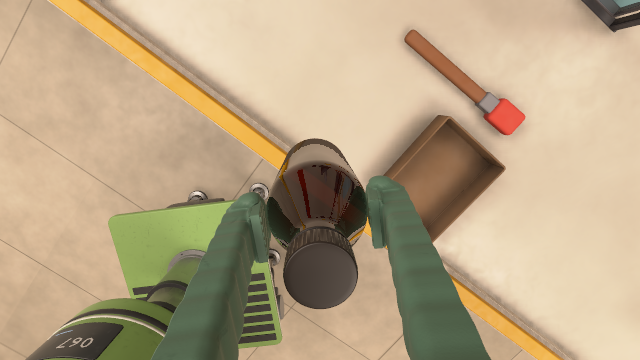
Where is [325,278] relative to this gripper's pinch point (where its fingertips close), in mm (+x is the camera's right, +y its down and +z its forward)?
(4, 20, -89)

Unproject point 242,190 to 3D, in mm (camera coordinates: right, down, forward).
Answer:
(-387, 52, 1602)

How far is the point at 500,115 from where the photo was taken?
23.25 inches

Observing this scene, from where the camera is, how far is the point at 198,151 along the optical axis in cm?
155.6

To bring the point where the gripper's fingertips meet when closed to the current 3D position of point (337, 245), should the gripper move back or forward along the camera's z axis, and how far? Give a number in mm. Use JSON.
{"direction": "back", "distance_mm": 92}

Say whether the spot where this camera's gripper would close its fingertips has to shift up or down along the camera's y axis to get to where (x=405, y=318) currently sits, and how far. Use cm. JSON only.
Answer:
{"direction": "down", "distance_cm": 2.2}

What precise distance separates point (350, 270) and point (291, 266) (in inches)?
1.04

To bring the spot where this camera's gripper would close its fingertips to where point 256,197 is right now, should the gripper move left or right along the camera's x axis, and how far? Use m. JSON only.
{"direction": "left", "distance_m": 0.042}

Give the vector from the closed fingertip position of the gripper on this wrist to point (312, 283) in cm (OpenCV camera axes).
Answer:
(-0.2, 2.3, -8.8)

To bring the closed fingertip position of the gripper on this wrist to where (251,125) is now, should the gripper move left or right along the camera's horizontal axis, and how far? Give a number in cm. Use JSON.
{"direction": "left", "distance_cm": 12.5}

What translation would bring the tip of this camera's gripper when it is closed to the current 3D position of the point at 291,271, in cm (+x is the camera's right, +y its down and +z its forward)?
(-1.1, 1.7, -9.0)

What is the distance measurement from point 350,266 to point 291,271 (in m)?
0.026

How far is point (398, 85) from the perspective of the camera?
1.986 feet

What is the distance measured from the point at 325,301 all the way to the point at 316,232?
0.103 feet

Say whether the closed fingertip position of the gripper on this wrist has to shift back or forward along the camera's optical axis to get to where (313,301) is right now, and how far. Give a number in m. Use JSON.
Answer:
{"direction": "back", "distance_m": 0.086}

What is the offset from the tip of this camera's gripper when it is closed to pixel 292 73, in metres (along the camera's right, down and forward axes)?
(-0.050, -0.223, 0.369)

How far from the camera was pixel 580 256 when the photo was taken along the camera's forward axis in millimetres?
688

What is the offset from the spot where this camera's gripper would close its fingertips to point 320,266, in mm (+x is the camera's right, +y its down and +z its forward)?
(2, 15, -90)

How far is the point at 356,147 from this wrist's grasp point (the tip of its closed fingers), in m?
0.418

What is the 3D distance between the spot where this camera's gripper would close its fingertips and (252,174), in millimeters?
1391
